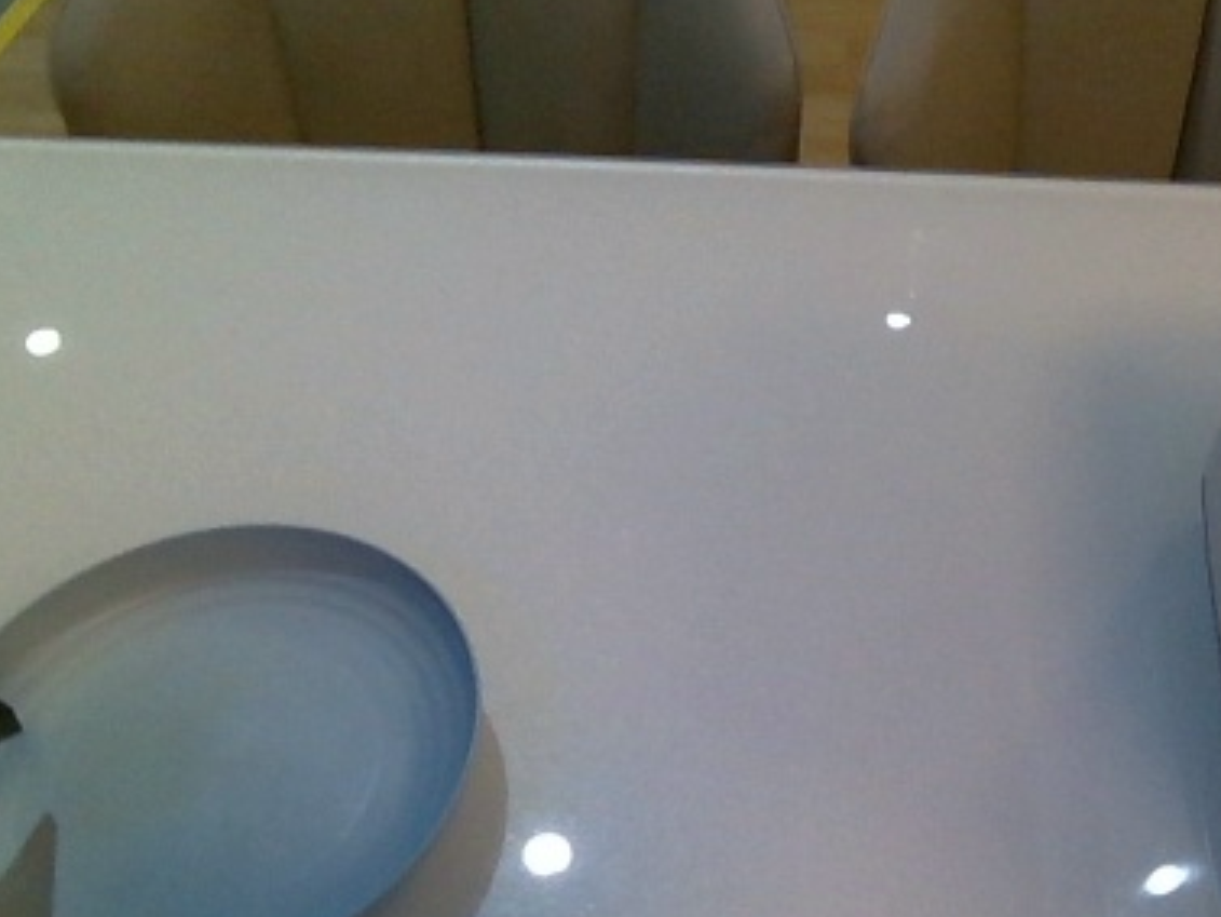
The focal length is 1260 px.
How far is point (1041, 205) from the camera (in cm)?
80.6
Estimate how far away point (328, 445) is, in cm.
61.9
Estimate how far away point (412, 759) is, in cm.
47.5
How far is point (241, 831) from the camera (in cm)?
45.8
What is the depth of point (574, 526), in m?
0.57
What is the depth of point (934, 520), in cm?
56.7
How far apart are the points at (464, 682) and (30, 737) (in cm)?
15.9
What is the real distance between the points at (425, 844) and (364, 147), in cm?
64.4
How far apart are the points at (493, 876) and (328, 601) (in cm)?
15.3
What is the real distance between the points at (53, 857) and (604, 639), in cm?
21.4
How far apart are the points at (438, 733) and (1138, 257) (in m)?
0.46
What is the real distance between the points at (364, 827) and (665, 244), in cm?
38.0
